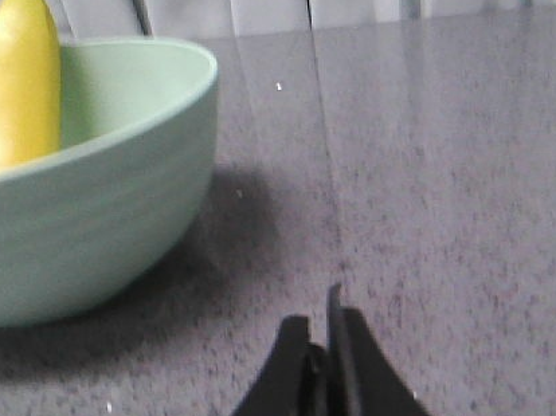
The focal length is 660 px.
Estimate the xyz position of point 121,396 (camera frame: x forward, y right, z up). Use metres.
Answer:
(0.263, -0.060, -0.073)

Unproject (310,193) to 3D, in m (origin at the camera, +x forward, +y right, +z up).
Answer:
(0.386, 0.019, 0.008)

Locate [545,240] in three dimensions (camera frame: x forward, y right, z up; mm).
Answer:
(304, 126, -16)

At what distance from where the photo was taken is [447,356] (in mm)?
250

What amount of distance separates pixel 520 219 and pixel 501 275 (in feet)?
0.164

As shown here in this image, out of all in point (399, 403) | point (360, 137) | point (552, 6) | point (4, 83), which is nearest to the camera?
point (399, 403)

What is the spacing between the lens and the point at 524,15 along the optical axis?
2.158ft

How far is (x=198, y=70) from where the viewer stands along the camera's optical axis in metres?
0.335

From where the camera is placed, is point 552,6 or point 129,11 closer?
point 552,6

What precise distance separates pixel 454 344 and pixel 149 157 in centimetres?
13.8

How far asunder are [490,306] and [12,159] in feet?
0.778

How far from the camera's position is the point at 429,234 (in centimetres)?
32.5

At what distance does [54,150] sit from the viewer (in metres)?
0.355

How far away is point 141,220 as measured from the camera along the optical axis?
0.883ft

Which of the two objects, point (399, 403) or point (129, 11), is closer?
point (399, 403)

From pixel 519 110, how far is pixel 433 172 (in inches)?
4.21

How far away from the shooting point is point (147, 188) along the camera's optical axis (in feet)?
0.859

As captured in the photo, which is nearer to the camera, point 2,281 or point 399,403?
point 399,403

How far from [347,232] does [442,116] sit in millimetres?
162

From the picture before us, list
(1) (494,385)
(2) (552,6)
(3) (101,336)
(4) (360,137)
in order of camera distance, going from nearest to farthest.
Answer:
(1) (494,385), (3) (101,336), (4) (360,137), (2) (552,6)

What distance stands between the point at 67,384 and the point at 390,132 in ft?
0.875

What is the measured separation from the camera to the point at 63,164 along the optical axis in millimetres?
231

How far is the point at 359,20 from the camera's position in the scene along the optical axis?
2.413ft
